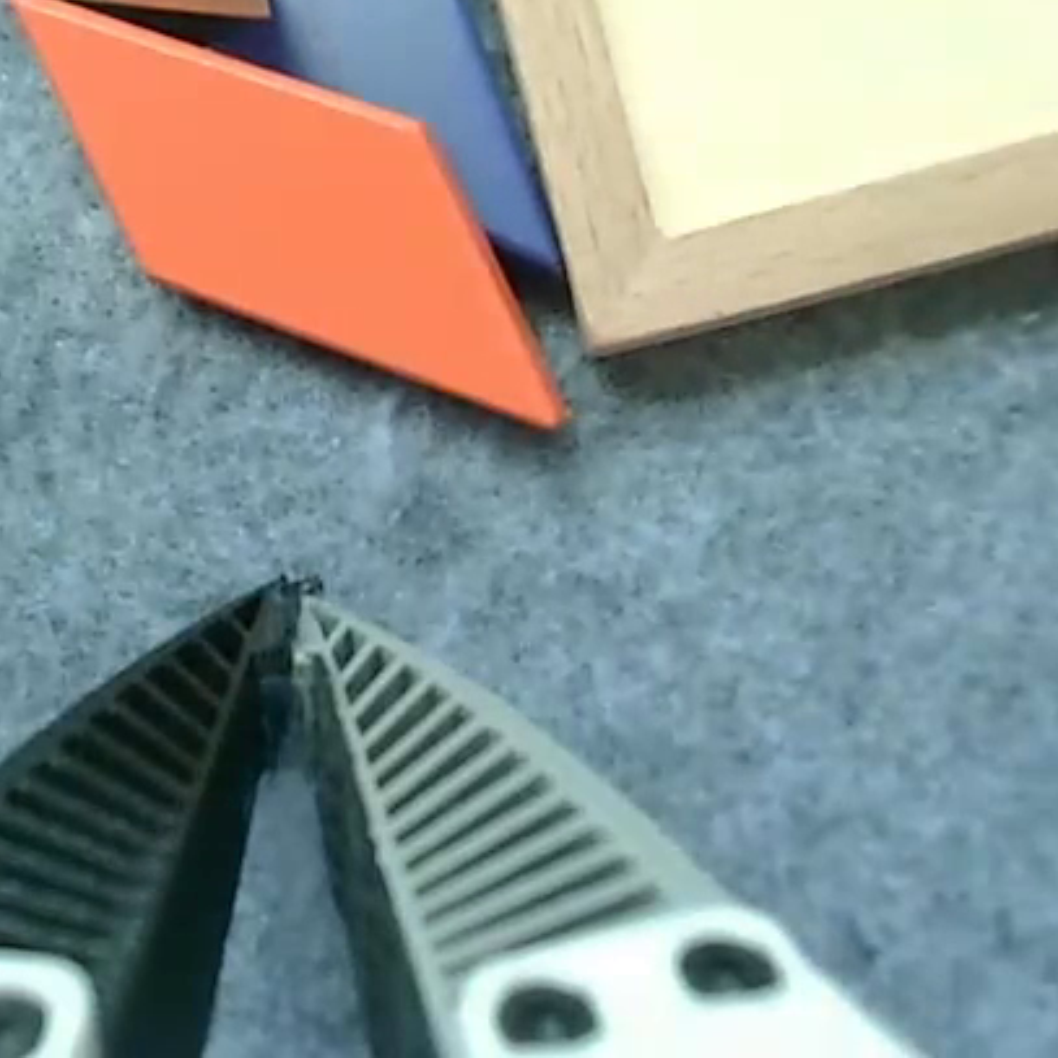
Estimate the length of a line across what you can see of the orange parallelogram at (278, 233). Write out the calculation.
Real size ≈ 2.4 cm
Edge pixels: (247, 317), (331, 93)
Apparent size = √((331 - 247)² + (317 - 93)²) = 239 px
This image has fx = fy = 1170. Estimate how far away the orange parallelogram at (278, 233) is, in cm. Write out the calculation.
Distance = focal length × real size / apparent size = 1170 × 2.4 / 239 = 11.7 cm
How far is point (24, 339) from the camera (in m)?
0.14
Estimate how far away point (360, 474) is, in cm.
12.9
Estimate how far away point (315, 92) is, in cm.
11.7
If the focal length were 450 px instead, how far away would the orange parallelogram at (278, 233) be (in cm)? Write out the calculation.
Distance = focal length × real size / apparent size = 450 × 2.4 / 239 = 4.5 cm
